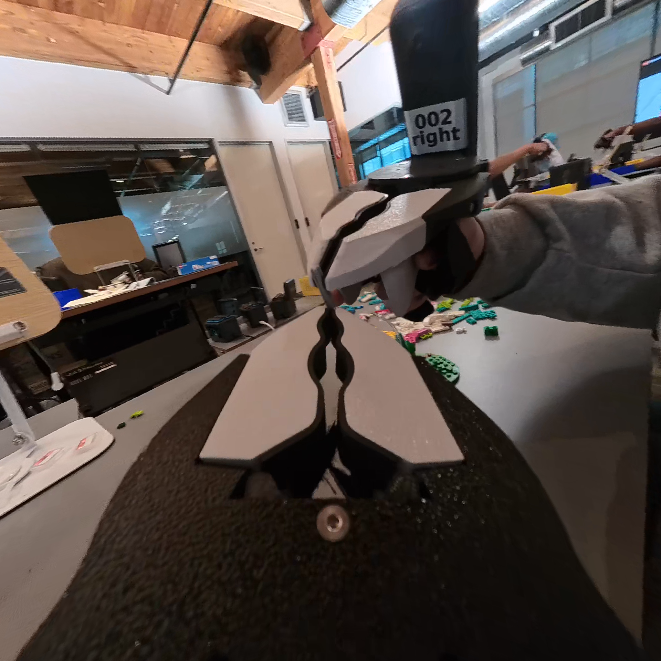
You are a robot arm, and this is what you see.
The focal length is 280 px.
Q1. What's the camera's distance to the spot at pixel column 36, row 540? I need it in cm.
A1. Approx. 23.6 cm

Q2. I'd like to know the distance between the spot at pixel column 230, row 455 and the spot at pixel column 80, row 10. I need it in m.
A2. Approx. 4.753 m

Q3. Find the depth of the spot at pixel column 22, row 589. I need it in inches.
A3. Approx. 7.7 in

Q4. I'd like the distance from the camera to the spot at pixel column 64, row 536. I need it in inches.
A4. Approx. 9.1 in

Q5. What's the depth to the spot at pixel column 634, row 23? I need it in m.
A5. Approx. 3.822 m

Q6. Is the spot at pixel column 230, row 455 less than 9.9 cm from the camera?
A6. Yes

